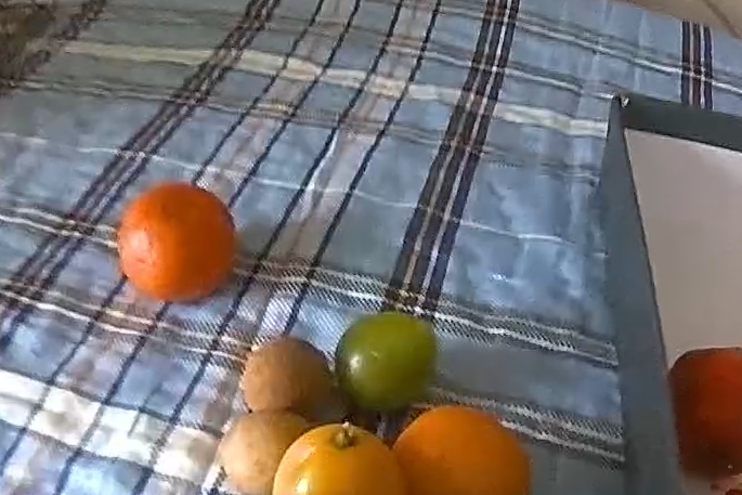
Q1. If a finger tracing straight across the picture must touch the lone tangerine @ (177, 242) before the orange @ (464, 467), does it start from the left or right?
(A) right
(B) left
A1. B

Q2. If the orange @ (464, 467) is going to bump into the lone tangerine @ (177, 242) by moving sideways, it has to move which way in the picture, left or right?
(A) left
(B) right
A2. A

